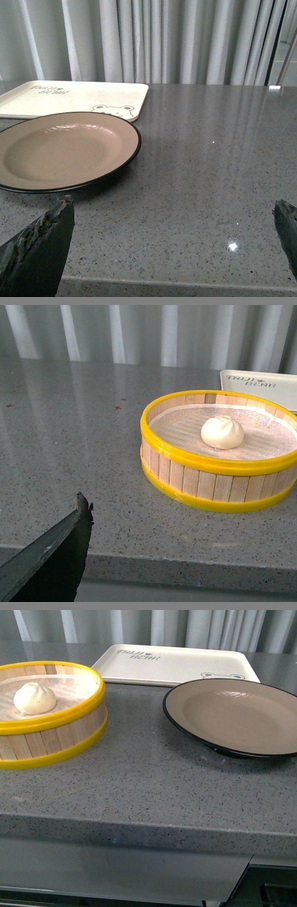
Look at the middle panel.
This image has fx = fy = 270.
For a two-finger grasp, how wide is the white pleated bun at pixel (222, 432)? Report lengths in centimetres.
I'd put it at 5.7 cm.
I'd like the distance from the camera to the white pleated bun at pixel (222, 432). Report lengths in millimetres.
I'd estimate 351 mm.
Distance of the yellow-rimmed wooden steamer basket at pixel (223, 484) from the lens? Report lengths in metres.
Close to 0.280 m.
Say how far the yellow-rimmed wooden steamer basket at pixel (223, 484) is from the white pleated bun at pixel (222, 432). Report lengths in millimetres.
It comes to 93 mm.
